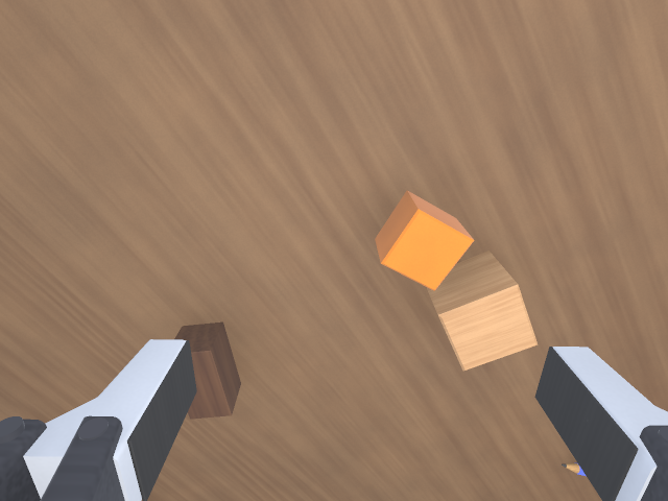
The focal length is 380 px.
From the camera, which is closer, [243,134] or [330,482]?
[243,134]

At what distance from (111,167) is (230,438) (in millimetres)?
206

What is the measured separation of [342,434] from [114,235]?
0.21 meters

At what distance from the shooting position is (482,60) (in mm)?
177

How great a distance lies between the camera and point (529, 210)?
20.8 centimetres

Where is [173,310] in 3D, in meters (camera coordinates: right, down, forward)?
(-0.099, 0.037, 0.236)

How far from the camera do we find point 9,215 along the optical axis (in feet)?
0.69

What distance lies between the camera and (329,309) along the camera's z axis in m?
0.23

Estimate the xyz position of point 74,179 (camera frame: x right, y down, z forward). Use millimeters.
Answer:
(-136, -37, 201)

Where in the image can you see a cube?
[422,241]

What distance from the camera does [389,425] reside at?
278 mm

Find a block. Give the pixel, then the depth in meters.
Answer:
(482, 311), 0.188 meters

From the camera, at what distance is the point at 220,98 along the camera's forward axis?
18.4 centimetres

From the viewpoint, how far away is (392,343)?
0.25m

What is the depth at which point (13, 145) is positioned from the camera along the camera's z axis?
19.3 centimetres

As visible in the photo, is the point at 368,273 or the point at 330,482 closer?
the point at 368,273

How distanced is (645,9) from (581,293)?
14.6 centimetres

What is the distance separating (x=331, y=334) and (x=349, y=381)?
0.135 feet

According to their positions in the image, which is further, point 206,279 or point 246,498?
point 246,498
